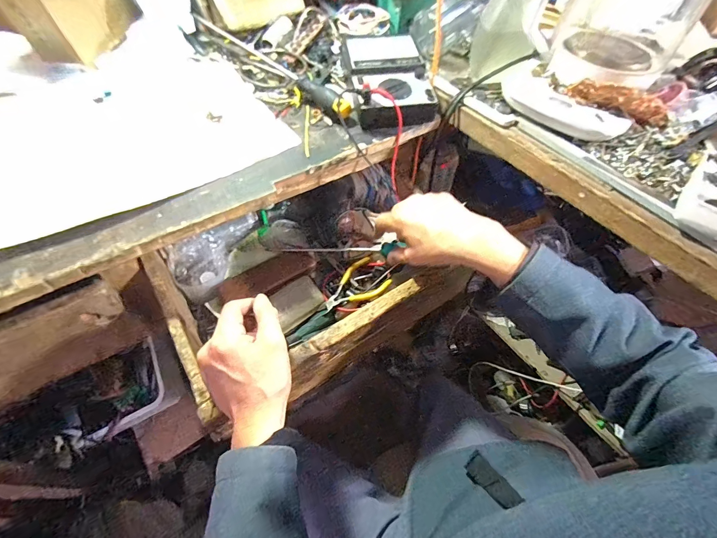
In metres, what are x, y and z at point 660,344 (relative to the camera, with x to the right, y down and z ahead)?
(0.278, 0.070, 0.317)

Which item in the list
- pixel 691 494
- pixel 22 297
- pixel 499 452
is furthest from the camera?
pixel 499 452

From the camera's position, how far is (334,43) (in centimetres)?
57.2

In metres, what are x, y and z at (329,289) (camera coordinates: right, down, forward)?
(-0.046, 0.032, 0.544)

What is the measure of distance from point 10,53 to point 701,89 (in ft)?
3.263

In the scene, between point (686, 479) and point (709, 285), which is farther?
point (709, 285)

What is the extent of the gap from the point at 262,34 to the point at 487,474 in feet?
2.461

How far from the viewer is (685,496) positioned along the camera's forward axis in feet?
0.596

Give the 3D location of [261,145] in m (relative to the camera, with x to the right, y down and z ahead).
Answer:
(-0.130, -0.165, 0.459)

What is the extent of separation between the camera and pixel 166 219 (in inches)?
15.02

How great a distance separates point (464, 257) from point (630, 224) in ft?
0.658

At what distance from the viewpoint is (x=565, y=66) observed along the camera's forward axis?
18.36 inches

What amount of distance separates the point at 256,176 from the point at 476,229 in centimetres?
27.0

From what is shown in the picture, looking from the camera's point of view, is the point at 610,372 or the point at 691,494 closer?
the point at 691,494

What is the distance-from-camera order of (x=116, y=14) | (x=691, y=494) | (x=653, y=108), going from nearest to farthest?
(x=691, y=494)
(x=653, y=108)
(x=116, y=14)

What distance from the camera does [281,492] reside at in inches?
11.35

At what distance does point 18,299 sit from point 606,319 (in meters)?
0.568

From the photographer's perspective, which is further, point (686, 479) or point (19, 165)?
point (19, 165)

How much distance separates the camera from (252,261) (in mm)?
535

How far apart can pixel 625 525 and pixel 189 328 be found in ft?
1.487

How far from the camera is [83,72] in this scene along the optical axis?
20.43 inches

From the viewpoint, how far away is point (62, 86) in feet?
1.661

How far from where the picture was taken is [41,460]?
0.725 meters
